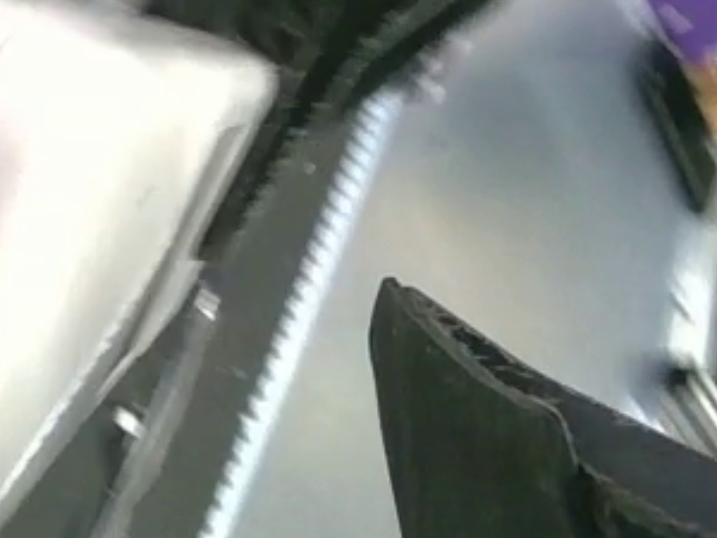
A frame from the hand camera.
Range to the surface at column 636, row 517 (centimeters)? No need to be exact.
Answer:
8 cm.
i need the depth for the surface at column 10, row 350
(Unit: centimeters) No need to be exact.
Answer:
6 cm.
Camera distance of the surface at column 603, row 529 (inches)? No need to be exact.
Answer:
3 in.
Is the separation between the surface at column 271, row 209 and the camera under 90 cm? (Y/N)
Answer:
Y.
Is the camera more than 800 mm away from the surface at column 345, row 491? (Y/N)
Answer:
N.
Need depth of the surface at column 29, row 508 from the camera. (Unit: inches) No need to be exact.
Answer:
15 in.
